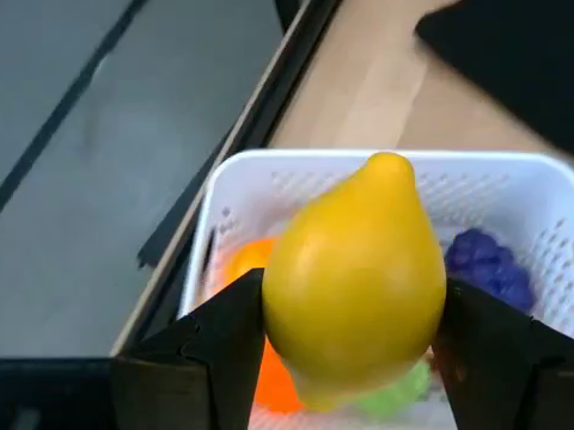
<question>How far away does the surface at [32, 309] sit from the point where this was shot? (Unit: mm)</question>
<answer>Roughly 1130mm.</answer>
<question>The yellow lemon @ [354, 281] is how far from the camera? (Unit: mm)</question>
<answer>Roughly 71mm.</answer>
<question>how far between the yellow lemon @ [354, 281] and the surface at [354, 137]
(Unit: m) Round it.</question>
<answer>Roughly 0.25m.</answer>
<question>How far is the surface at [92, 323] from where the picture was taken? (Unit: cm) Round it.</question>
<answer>Roughly 108cm.</answer>
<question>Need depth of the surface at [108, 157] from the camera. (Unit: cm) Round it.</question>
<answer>Roughly 129cm.</answer>
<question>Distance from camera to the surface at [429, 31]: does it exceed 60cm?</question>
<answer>No.</answer>
